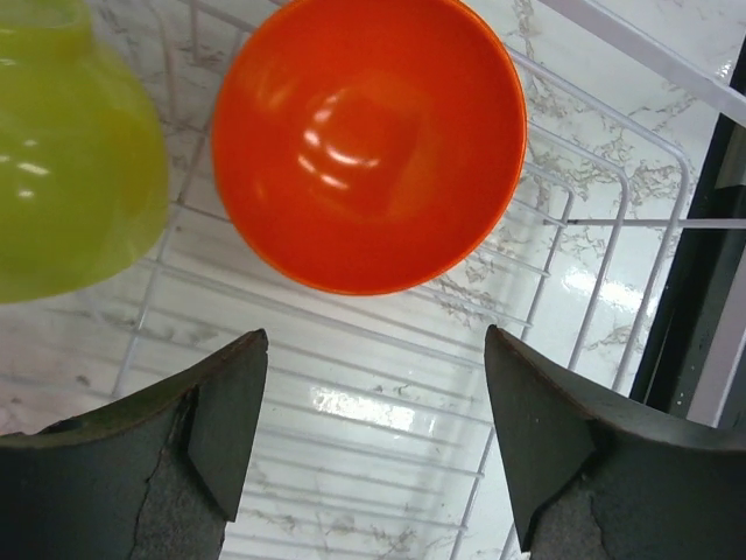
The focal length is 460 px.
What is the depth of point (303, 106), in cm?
17.9
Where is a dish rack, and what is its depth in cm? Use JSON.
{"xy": [374, 460], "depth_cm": 25.8}
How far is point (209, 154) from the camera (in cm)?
21.9
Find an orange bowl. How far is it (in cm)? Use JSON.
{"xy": [368, 133], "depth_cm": 19.5}
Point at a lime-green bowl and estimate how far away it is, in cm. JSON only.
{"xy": [84, 168], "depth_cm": 12.1}
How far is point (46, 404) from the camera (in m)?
0.21
